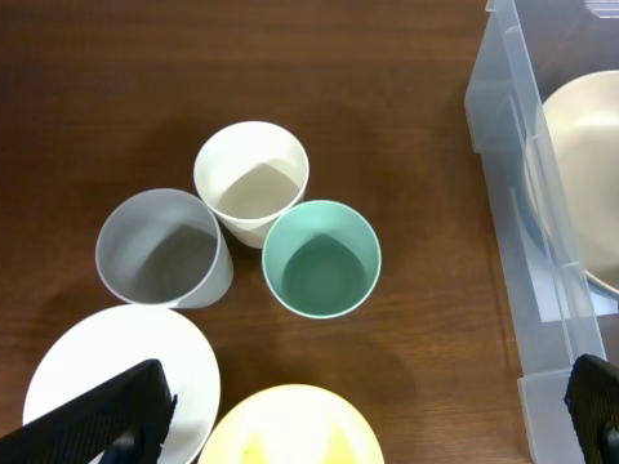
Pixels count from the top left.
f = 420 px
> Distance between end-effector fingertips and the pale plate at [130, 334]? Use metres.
~0.263 metres.
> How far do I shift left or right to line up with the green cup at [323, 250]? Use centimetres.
Left 4.1 centimetres.
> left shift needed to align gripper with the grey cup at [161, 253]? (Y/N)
Y.
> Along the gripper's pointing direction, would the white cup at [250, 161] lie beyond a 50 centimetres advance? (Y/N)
N.
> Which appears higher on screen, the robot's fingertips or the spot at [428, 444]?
The robot's fingertips.
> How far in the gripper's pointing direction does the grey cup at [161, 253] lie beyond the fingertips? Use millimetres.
~212 millimetres.
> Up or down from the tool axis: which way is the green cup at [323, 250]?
Down.
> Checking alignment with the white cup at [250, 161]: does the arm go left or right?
Left.
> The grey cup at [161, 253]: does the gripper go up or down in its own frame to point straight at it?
Down.
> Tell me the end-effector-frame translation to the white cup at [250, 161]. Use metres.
Left 0.096 metres, down 0.023 metres and forward 0.251 metres.
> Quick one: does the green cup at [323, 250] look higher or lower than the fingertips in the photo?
Higher.
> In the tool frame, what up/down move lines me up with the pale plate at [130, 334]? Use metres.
Down 0.121 metres.
